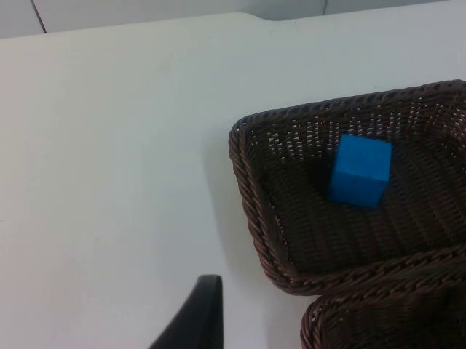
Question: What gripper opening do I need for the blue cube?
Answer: The true width of the blue cube is 51 millimetres.

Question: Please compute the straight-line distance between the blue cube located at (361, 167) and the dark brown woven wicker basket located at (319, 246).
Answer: The real-world distance between the blue cube located at (361, 167) and the dark brown woven wicker basket located at (319, 246) is approximately 87 millimetres.

